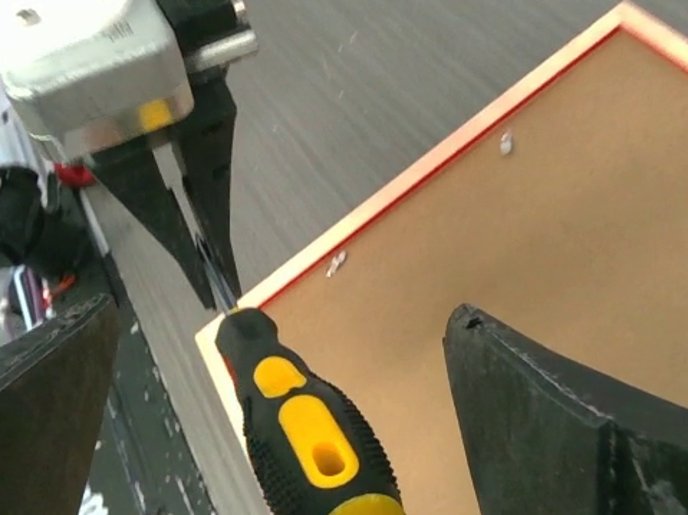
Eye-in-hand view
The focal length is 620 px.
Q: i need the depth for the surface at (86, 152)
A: 15.7 cm
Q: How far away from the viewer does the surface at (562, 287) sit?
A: 43.3 cm
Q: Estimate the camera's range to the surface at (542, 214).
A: 45.7 cm
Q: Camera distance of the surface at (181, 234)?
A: 25.3 cm
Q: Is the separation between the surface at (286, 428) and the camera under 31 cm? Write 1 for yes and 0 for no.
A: 1
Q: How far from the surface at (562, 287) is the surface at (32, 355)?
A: 38.6 cm
